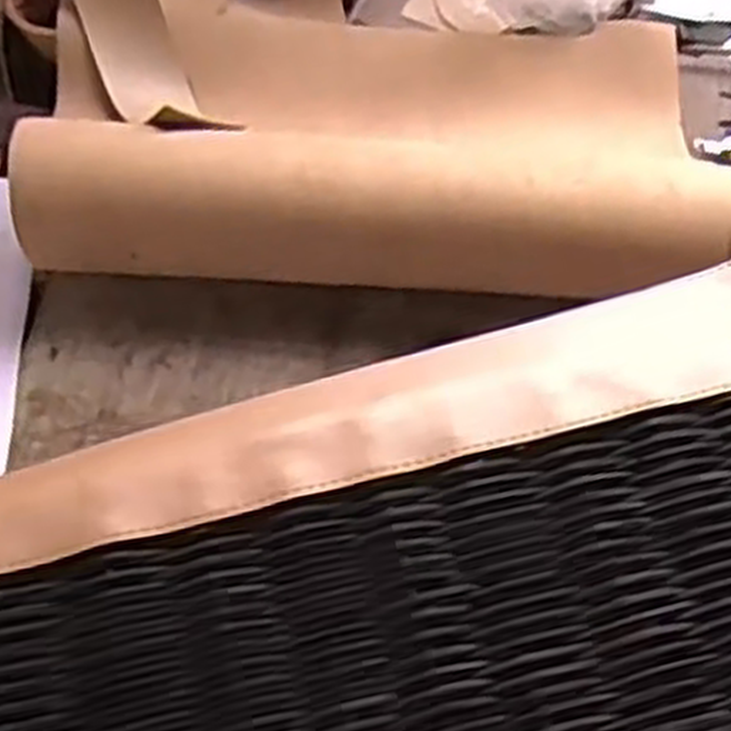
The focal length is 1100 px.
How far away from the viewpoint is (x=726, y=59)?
948mm

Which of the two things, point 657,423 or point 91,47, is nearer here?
point 657,423

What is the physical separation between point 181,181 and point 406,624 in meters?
0.494

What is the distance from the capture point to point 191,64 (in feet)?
3.089

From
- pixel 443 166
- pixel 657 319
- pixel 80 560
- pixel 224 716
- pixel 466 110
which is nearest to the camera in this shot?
pixel 224 716

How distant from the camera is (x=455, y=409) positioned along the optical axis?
40.8cm

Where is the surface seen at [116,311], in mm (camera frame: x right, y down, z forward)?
(-177, -36, 826)

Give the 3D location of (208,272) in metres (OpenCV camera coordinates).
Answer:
(-0.109, -0.063, 0.811)

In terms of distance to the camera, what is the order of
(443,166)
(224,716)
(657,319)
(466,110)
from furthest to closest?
(466,110) → (443,166) → (657,319) → (224,716)

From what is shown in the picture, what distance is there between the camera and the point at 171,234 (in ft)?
2.623

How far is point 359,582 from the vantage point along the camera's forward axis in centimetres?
36.9

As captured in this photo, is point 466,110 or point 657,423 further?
point 466,110

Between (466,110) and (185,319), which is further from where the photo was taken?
(466,110)

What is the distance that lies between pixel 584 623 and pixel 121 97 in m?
0.691

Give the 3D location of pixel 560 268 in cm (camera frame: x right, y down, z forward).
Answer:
(14.1, -6.9, 79.0)

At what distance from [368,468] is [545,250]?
43.3 cm

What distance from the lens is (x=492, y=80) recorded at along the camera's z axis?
92.4 cm

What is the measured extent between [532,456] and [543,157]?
43.1 centimetres

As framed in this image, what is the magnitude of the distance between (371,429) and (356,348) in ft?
1.316

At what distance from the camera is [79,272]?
0.836 m

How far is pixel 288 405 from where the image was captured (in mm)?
414

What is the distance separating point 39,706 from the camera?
0.352m

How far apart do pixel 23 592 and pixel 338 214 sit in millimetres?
461
